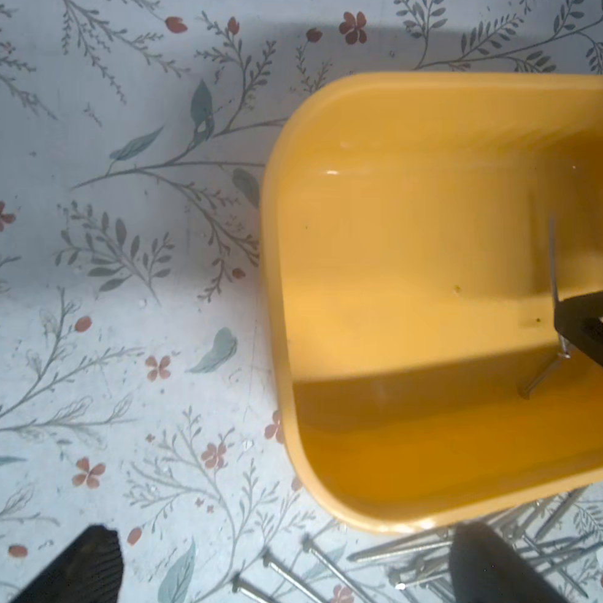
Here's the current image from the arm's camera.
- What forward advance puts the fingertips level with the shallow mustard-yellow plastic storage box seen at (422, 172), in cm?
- Around 17.1cm.
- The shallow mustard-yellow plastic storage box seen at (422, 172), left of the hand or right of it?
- Right.
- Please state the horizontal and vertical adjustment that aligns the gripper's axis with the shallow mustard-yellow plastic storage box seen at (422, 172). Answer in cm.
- 7.8cm right, 5.0cm up.
